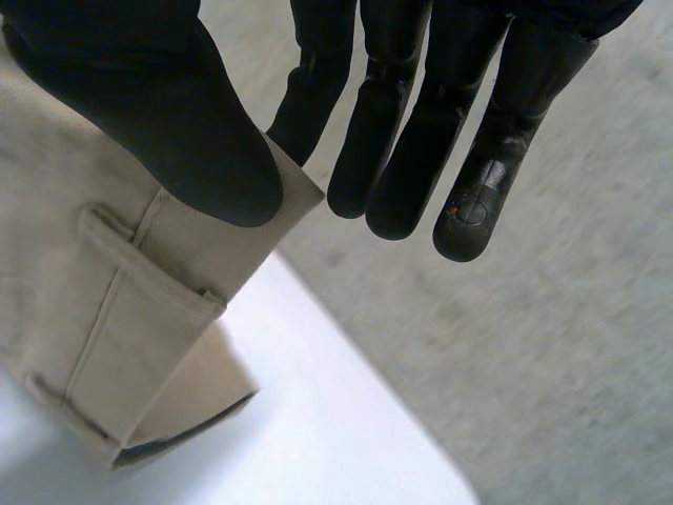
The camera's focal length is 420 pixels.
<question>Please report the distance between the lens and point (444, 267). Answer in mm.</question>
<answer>636 mm, roughly.</answer>
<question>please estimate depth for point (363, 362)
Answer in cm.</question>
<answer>About 66.8 cm from the camera.</answer>
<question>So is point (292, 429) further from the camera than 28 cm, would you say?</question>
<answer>yes</answer>
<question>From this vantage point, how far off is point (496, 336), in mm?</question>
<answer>Estimated at 623 mm.</answer>
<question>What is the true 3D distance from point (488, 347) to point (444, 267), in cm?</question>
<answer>That's roughly 13.8 cm.</answer>
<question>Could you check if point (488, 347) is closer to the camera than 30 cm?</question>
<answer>no</answer>
